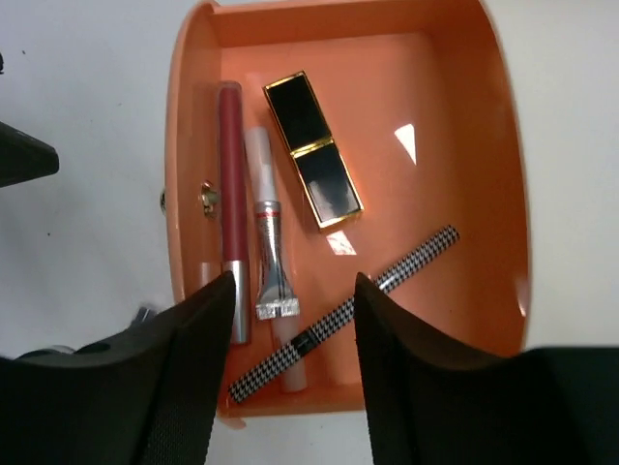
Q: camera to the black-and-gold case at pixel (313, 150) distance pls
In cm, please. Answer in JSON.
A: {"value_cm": 17.5}
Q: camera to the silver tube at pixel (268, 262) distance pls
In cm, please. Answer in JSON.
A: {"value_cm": 18.2}
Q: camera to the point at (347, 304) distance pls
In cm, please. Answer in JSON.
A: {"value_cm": 17.8}
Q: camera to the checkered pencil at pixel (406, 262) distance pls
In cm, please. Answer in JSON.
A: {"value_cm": 18.2}
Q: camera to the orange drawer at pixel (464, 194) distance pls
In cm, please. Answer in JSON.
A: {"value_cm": 18.9}
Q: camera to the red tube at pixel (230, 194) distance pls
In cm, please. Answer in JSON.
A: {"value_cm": 18.3}
